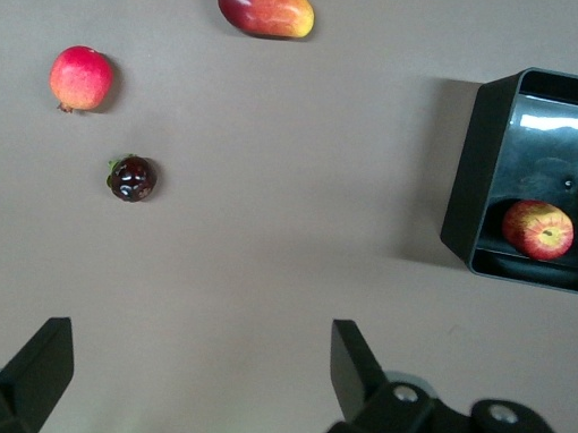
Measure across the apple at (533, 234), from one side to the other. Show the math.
True size ~ 6.9 cm
Opposite edges: (521, 252), (555, 206)
Apparent size = sqrt((555 - 521)**2 + (252 - 206)**2) = 57 px
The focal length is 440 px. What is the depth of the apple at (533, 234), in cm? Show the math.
Distance from the camera = focal length * true size / apparent size = 440 * 6.9 / 57 = 53.3 cm
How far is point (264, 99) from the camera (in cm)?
59.2
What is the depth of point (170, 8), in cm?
58.0
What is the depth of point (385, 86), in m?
0.58
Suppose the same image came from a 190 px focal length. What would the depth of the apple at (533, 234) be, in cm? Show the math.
Distance from the camera = focal length * true size / apparent size = 190 * 6.9 / 57 = 23.0 cm
